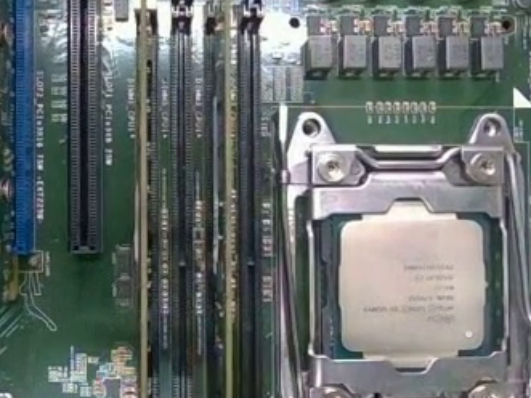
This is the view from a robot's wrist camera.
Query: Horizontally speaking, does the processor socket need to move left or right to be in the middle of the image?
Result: left
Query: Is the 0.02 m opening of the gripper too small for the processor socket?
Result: yep
